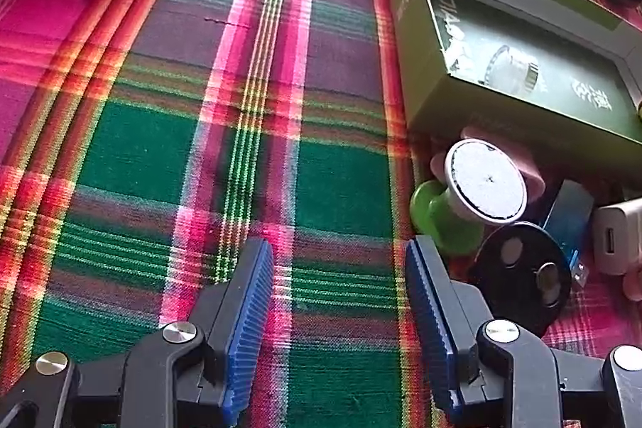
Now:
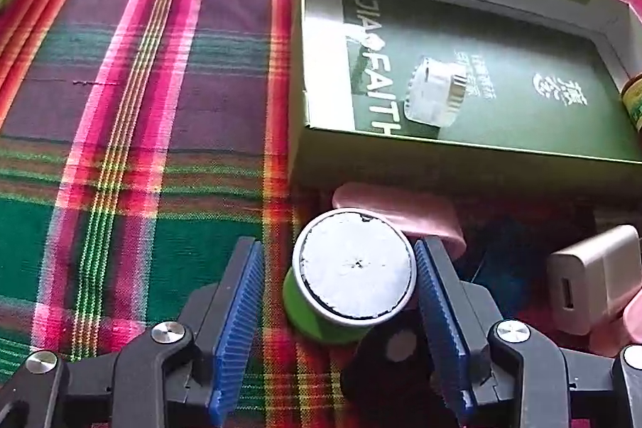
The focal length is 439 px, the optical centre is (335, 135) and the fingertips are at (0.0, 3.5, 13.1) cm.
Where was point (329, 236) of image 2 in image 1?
[469, 156]
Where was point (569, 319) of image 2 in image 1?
[609, 262]
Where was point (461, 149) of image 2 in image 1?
[547, 113]
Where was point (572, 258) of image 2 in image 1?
[616, 210]
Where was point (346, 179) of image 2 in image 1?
[466, 124]
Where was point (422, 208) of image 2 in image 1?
[517, 153]
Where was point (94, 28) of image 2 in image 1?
out of view
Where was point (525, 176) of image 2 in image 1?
[579, 148]
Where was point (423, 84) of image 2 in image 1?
[508, 65]
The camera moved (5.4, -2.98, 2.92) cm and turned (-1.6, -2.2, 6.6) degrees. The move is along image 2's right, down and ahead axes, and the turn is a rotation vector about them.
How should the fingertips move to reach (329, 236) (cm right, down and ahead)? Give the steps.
Same point in image 1: (469, 156)
Lens distortion: small
Corrected for the turn = (469, 156) rotated by (1.6, 2.2, -6.6) degrees = (488, 127)
Disparity in x = 488 - 329 = 159 px
Pixels from centre = 488 - 335 = 153 px
Depth = (focal length * move right - pixels from centre * move ahead) / disparity = (439 * 5.4 - 153 * 2.92) / 159 = (2370.6 - 446.76) / 159 = 1923.84 / 159 = 12.1 cm
Right of the camera = (x - centre x) * depth / focal length = (329 - 335) * 12.1 / 439 = -0.2 cm
Down from the camera = (y - centre y) * depth / focal length = (236 - 135) * 12.1 / 439 = 2.8 cm
From the fingertips = (right, down, depth) - fingertips = (-0.2, 2.8, 12.1) - (0.0, 3.5, 13.1) = (-0.2, -0.7, -1.0) cm
Would closing now pinch that exact spot? yes
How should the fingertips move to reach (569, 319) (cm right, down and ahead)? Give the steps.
Same point in image 1: (609, 262)
Lens distortion: too large to triangulate
Depth by eye ~ 13.8 cm
Right of the camera ~ 8.8 cm
Down from the camera ~ 6.9 cm
From the fingertips = (right, down, depth) - fingertips = (8.8, 6.9, 13.8) - (0.0, 3.5, 13.1) = (8.8, 3.4, 0.7) cm
Would closing now pinch that exact spot? no
